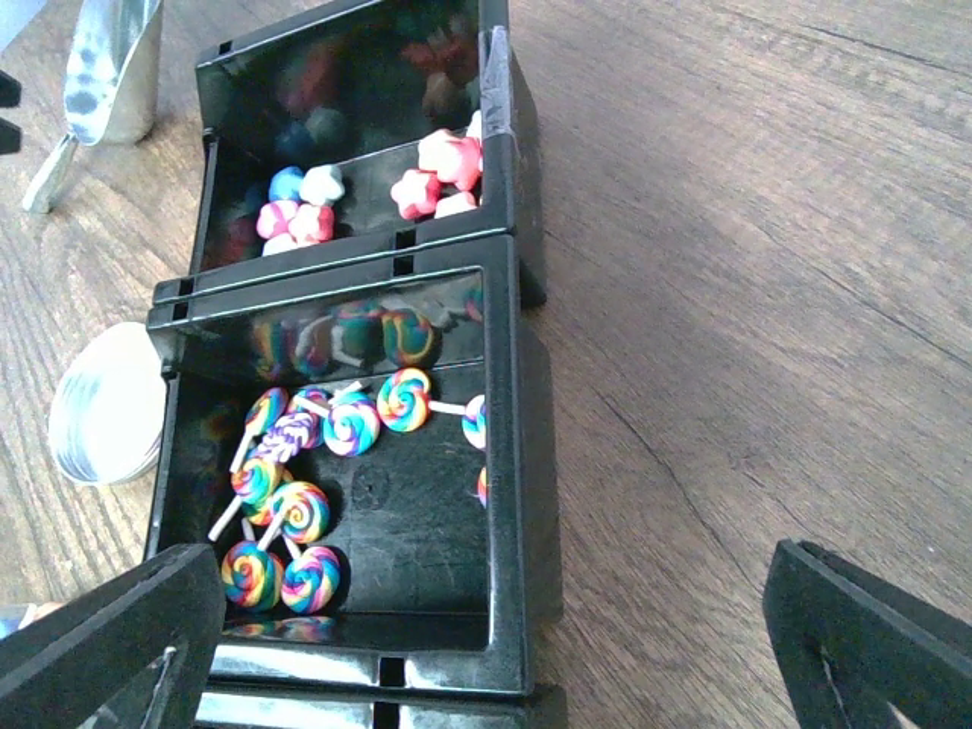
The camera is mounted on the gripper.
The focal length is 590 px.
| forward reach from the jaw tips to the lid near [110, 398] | 21.0 cm. |
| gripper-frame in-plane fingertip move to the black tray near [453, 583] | 1.4 cm to the left and 9.9 cm down. |
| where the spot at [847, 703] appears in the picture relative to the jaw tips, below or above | Below. |
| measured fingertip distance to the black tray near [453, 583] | 13.9 cm. |
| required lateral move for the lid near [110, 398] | Left. |
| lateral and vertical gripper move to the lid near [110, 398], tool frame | 21.0 cm to the left and 8.2 cm down. |
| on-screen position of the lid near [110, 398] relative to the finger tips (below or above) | Above. |
